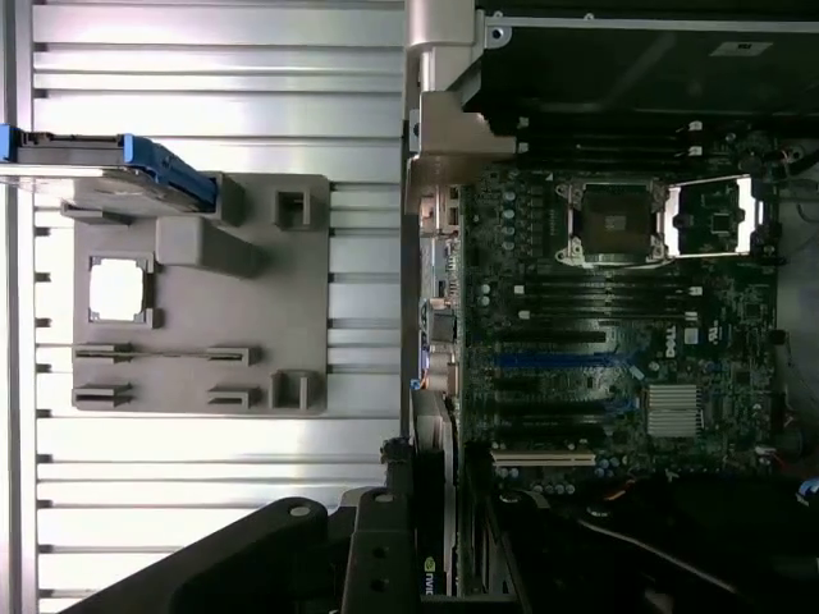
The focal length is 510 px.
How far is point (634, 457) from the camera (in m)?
0.427
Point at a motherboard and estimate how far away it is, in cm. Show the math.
Location: (618, 294)
Edge pixels: (615, 176), (617, 479)
Apparent size = √((617 - 615)² + (479 - 176)²) = 303 px
Actual size ≈ 25.7 cm
Distance = focal length · actual size / apparent size = 510 · 25.7 / 303 = 43.3 cm
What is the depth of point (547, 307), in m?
0.421
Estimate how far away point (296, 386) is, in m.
0.410
